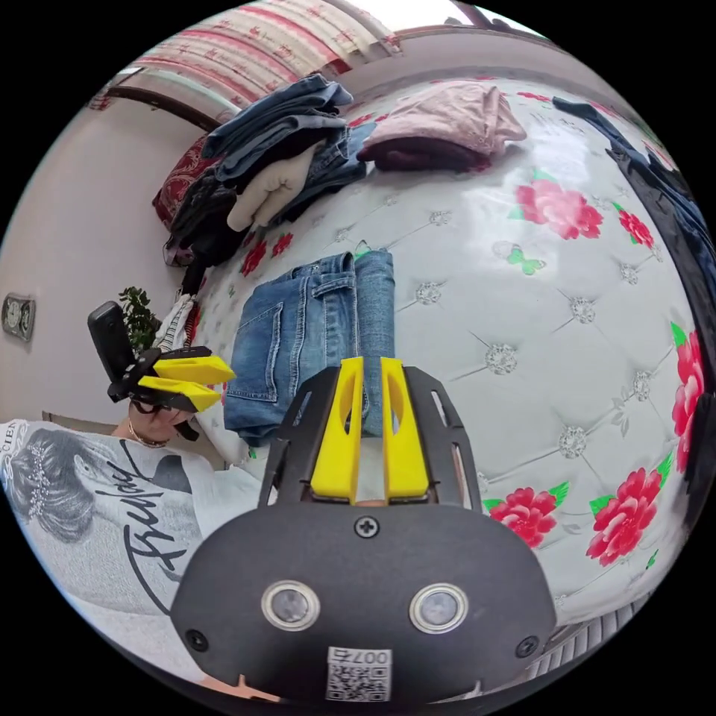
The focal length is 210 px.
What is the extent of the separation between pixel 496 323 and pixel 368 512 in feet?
0.94

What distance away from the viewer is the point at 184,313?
912mm

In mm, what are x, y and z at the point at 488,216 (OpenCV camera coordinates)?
(224, -257, 269)

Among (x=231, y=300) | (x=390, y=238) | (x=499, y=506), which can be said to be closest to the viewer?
(x=499, y=506)

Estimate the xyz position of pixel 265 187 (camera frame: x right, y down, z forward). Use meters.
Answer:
(-0.287, -0.538, 0.464)

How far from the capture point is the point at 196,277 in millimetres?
1133

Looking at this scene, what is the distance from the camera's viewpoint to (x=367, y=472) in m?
0.28

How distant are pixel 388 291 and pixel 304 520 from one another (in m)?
0.33

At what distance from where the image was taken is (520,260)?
9.20 inches

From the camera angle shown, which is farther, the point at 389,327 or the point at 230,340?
the point at 230,340

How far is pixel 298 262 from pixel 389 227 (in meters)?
0.26

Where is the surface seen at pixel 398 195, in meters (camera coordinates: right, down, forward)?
(0.089, -0.382, 0.379)

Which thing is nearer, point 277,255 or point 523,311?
point 523,311

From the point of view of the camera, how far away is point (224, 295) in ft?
2.55

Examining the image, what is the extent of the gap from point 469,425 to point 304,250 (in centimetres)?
55.3

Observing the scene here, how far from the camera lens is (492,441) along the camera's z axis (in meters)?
0.22

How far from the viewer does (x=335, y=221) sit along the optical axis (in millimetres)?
470

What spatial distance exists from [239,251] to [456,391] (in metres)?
1.06

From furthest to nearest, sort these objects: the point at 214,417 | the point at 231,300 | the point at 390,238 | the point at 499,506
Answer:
the point at 231,300 > the point at 214,417 > the point at 390,238 > the point at 499,506

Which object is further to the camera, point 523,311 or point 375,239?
point 375,239

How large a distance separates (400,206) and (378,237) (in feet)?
0.30

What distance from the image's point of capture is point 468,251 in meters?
0.28

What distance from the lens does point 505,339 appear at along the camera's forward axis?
23.6 cm
